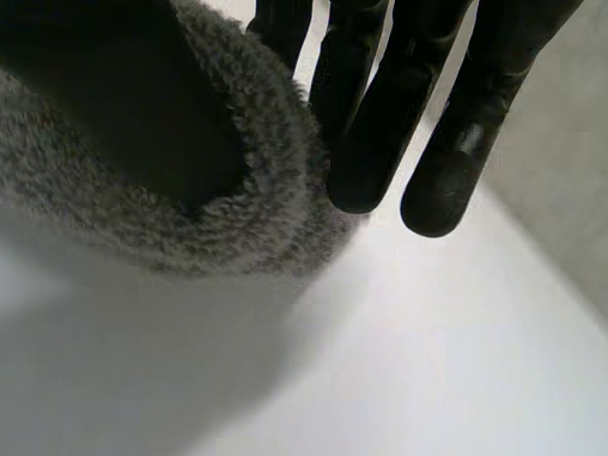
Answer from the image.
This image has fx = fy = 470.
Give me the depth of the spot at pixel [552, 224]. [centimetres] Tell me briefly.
Relative to the camera, the spot at pixel [552, 224] sits at a depth of 60.1cm.
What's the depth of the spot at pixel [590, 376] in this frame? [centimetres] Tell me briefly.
From the viewpoint of this photo, the spot at pixel [590, 376] is 42.0cm away.
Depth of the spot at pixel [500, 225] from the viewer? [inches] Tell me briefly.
Seen from the camera, the spot at pixel [500, 225] lies at a depth of 22.9in.
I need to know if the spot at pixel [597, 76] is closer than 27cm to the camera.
No
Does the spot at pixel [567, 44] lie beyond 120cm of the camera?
No
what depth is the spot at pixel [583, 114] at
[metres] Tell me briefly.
From the lens, the spot at pixel [583, 114] is about 0.563m away.
